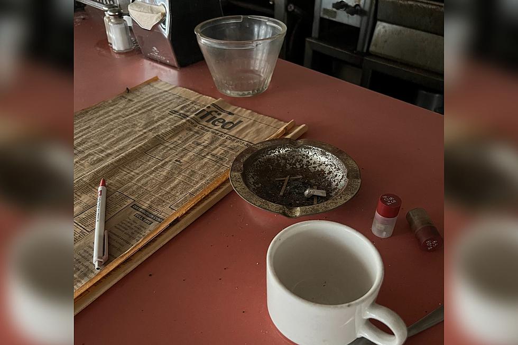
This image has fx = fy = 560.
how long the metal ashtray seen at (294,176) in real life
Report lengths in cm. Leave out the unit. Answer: 12.2
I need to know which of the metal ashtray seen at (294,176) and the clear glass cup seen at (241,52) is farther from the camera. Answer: clear glass cup
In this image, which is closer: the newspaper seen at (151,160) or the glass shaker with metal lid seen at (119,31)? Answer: newspaper
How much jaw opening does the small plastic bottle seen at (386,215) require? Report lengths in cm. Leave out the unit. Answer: 2.0
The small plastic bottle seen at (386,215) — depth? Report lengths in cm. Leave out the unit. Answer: 46.9
